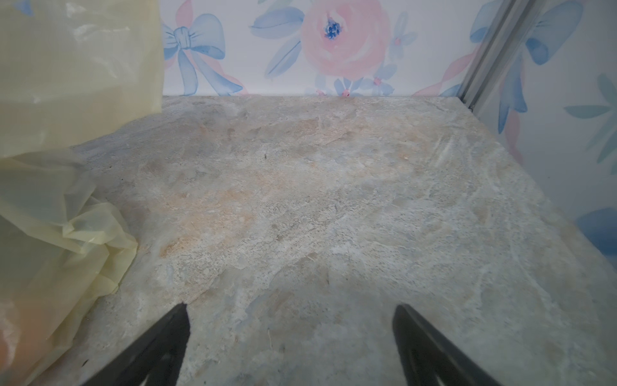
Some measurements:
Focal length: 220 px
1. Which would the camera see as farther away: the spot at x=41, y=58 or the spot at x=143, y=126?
The spot at x=143, y=126.
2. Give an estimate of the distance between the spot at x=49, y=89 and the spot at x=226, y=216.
14.5 centimetres.
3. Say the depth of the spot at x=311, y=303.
16.7 centimetres.
